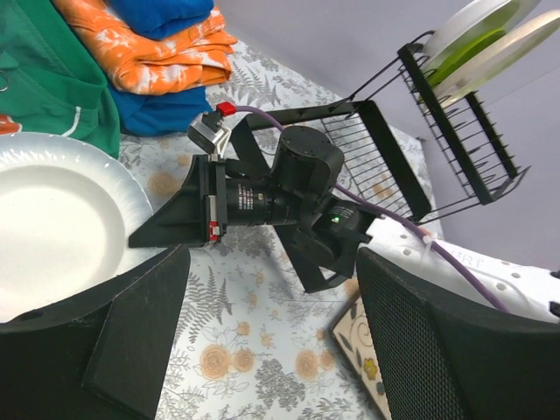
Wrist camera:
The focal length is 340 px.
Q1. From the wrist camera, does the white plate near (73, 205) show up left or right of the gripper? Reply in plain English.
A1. I'd say left.

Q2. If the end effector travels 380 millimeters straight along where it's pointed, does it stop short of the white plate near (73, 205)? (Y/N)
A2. N

